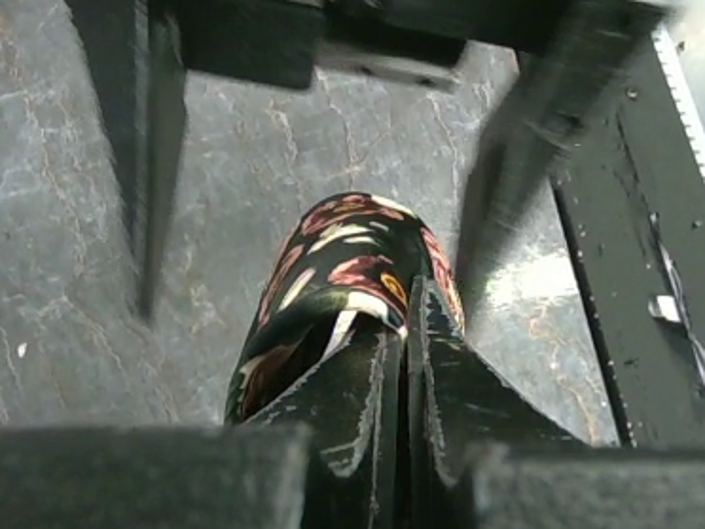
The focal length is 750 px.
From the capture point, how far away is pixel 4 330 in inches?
18.09

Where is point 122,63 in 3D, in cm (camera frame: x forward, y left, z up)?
(16.9, 5.2, 4.5)

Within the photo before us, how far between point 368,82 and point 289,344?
16.82 inches

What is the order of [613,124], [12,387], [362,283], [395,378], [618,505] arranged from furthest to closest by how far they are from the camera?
1. [613,124]
2. [12,387]
3. [362,283]
4. [395,378]
5. [618,505]

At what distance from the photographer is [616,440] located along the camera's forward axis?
1.555 ft

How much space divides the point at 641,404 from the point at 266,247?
0.266m

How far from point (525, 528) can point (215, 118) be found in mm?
500

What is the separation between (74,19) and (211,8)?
1.52 inches

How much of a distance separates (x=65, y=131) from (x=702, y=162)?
1.482 feet

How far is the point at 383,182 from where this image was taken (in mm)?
509

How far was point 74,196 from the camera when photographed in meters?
0.486

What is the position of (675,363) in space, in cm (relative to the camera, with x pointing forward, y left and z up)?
(49.0, -21.8, -6.7)

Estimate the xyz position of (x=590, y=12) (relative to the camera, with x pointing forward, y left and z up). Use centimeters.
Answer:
(15.1, -5.0, 5.3)

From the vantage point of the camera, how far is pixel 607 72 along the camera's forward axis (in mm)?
164

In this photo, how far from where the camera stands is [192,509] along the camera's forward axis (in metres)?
0.035

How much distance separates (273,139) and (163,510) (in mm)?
487

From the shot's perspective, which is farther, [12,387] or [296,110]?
[296,110]

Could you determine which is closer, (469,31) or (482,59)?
(469,31)

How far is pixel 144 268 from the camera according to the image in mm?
197

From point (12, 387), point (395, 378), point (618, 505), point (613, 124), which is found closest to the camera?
point (618, 505)

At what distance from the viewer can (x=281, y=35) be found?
198 mm

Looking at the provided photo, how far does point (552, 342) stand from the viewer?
0.489 metres

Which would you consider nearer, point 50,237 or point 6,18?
point 50,237
